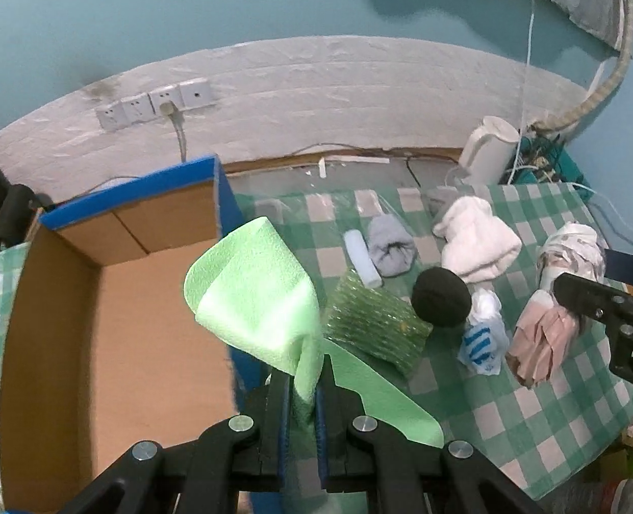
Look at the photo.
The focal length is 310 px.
Tell me if the open blue cardboard box at (121, 325) is farther away than the light green foam sheet at (259, 294). True or false?
Answer:
True
Which is the far one, the pale blue roll at (362, 257) or the surface at (342, 385)?
Answer:
It's the pale blue roll at (362, 257).
Estimate the camera's range to the grey sock at (389, 247).
Answer:
Around 12.7 inches.
From where this photo was taken, how far away is the pink bag at (542, 340)?
Answer:
About 4.9 inches from the camera.
The white fluffy cloth at (474, 241) is less than 7 inches from camera, true? True or false?
Answer:
False
